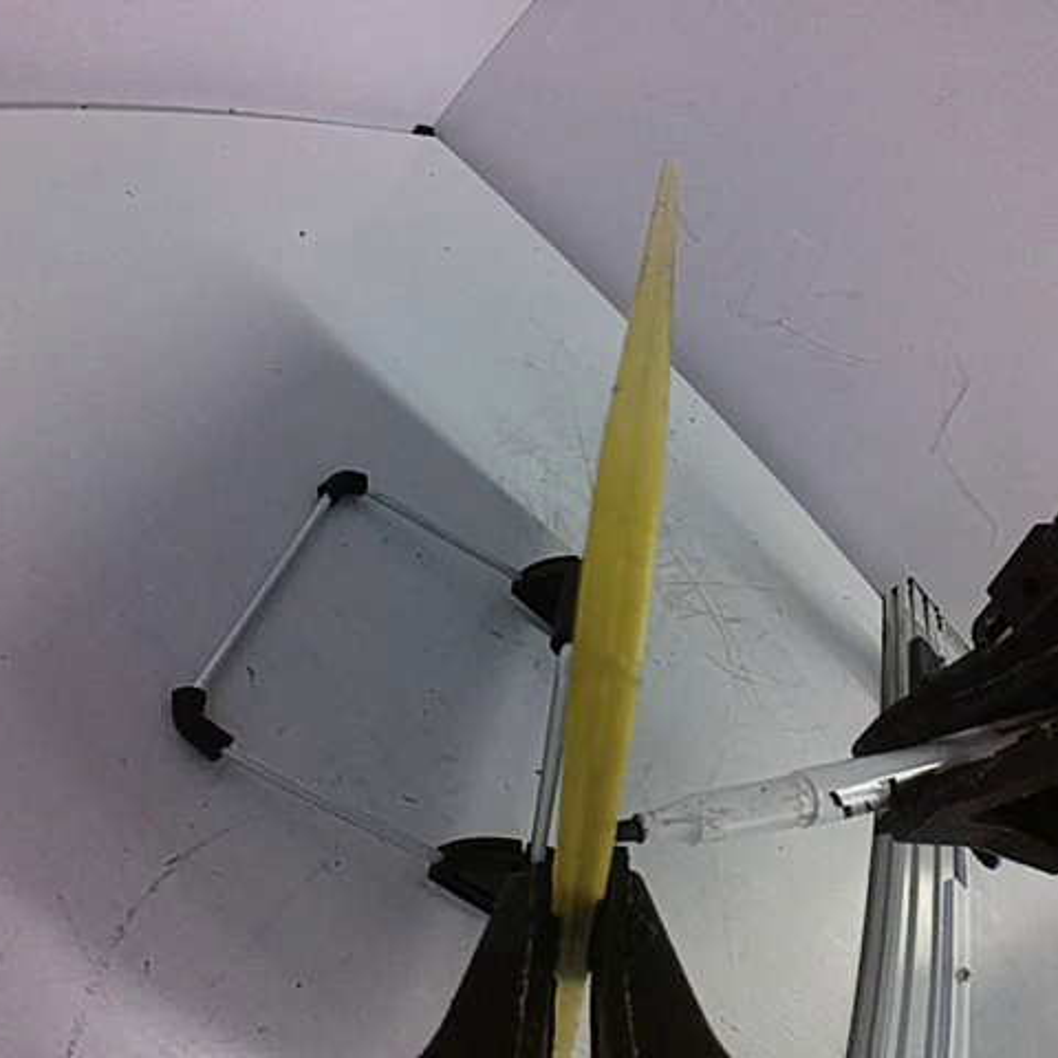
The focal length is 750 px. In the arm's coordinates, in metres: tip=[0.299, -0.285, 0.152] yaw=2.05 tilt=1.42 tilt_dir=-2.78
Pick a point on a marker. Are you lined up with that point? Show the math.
Marker: at (776, 805)
Where the gripper would land if lowered vertically: (255, 1032)
Offset right in the picture ≈ 0.025 m
Offset up in the picture ≈ 0.015 m
Picture right, in the arm's axes = (cos(yaw), sin(yaw)) = (cos(2.05), sin(2.05)) = (-0.461, 0.887)
Picture up, in the arm's axes = (-sin(yaw), cos(yaw)) = (-0.887, -0.461)
Move = offset right * picture right + offset up * picture up = 0.025 * (-0.461, 0.887) + 0.015 * (-0.887, -0.461) = (-0.025, 0.015) m
New position = tip + move = (0.299, -0.285) + (-0.025, 0.015) = (0.274, -0.270) m
Length of the move = sqrt((-0.025)^2 + 0.015^2) = 0.029 m
Lined up (within 0.02 m)? 0.029 >= 0.02, so no
